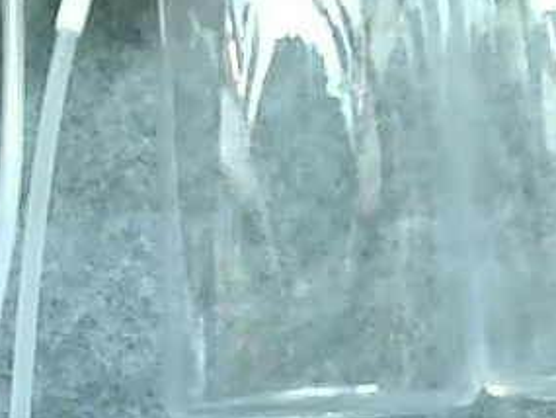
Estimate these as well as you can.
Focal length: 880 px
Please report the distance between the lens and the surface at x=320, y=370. ~137 mm
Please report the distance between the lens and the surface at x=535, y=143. ~146 mm
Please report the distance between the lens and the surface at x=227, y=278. ~141 mm
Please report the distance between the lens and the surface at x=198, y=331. ~139 mm
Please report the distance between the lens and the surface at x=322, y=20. ~151 mm
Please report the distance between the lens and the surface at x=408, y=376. ~136 mm
